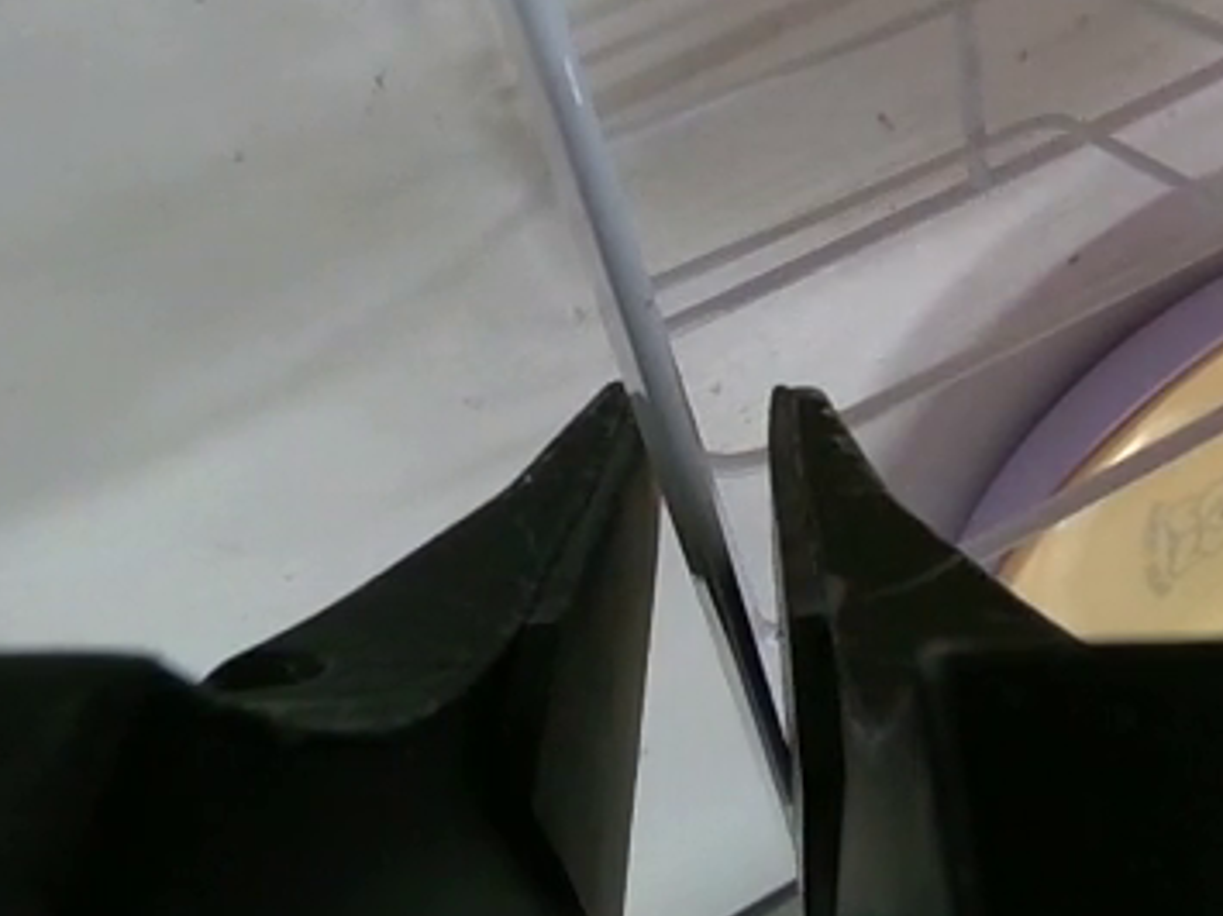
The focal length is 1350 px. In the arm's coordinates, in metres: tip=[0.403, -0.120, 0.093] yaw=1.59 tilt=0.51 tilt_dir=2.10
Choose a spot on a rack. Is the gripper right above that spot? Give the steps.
Rack: pixel (718, 287)
Spot straight below the gripper: (500, 98)
Gap right in the image ≈ 0.036 m
Gap up in the image ≈ -0.051 m
Image right, in the arm's axes = (cos(yaw), sin(yaw)) = (cos(1.59), sin(1.59)) = (-0.019, 1.000)
Image up, in the arm's axes = (-sin(yaw), cos(yaw)) = (-1.000, -0.019)
Move = gap right × image right + gap up × image up = 0.036 × (-0.019, 1.000) + (-0.051) × (-1.000, -0.019) = (0.050, 0.037) m
Goal = tip + move = (0.403, -0.120) + (0.050, 0.037) = (0.453, -0.083) m
Length of the move = √(0.050² + 0.037²) = 0.062 m
Lined up (within 0.02 m)? 0.062 ≥ 0.02, so no
